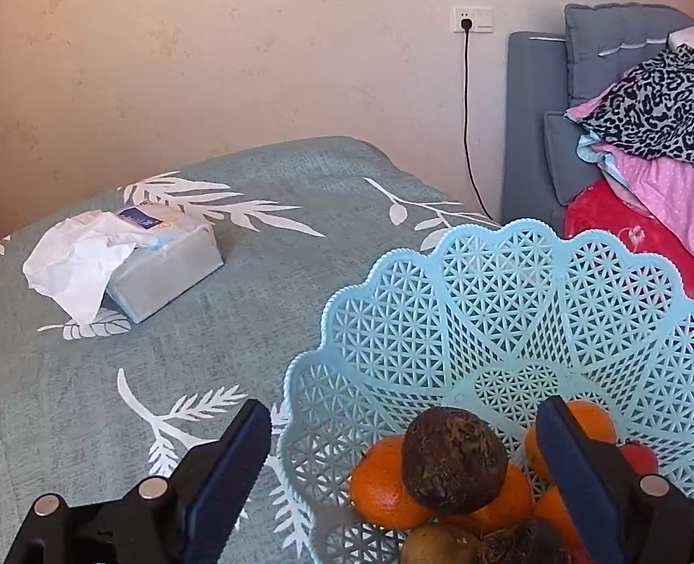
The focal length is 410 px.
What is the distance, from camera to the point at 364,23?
992 millimetres

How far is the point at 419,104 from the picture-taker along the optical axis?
119.5cm

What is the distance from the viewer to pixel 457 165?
137.3 cm

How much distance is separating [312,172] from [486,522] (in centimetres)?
40.0

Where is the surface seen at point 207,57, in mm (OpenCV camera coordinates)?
(-360, -551, 873)

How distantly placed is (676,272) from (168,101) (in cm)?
104.7

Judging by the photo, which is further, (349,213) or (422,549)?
(349,213)

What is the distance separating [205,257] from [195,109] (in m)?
0.786

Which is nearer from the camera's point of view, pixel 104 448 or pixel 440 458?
pixel 440 458

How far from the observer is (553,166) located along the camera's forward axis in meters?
1.237

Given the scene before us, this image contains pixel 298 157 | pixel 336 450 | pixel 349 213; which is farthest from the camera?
pixel 298 157

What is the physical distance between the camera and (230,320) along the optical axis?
0.279 m

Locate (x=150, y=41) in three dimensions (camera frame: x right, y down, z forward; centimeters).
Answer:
(-49.1, -57.0, 78.9)

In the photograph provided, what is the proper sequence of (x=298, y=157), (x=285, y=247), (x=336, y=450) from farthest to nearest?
(x=298, y=157), (x=285, y=247), (x=336, y=450)

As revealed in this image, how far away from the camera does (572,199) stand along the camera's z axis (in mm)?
1250

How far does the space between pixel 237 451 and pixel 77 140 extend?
1.050 metres

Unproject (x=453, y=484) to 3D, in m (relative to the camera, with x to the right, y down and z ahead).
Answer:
(0.031, 0.062, 0.111)

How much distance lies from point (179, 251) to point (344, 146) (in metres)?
0.269

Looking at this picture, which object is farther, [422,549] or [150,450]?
[150,450]

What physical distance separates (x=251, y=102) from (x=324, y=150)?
637 mm

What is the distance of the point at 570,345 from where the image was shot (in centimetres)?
20.6

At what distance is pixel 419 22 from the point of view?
104.9 centimetres

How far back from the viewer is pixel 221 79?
91.8cm
